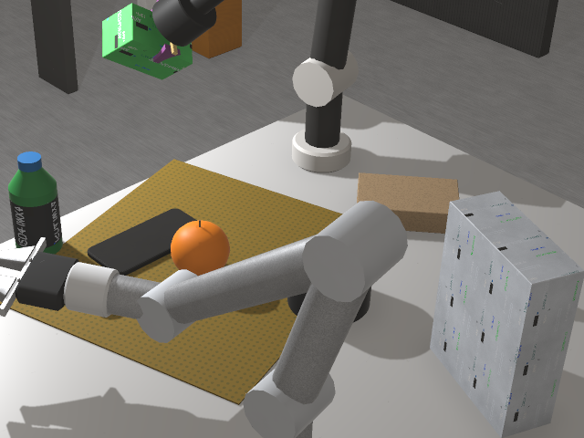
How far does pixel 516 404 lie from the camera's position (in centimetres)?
115.6

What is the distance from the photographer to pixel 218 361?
4.150ft

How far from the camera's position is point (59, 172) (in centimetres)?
284.0

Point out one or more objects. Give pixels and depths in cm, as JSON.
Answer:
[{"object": "phone", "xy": [140, 243], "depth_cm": 144.6}]

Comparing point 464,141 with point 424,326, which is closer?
point 424,326

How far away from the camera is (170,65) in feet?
5.761

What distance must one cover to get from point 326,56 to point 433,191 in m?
0.248

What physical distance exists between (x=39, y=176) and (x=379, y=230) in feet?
2.191

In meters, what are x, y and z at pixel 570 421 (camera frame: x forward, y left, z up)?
(1.205, -0.313, -0.227)

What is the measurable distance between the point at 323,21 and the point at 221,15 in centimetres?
194.1

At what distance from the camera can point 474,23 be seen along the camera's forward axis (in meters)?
3.667

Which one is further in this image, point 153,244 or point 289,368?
point 153,244

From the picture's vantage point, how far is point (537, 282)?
1.063 metres

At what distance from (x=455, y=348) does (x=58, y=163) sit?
6.089ft

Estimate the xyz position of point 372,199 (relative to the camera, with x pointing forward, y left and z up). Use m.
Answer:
(1.509, -0.114, 0.028)

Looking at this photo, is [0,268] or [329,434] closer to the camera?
[329,434]

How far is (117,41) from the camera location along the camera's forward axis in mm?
1696

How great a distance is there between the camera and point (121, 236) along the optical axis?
4.781ft
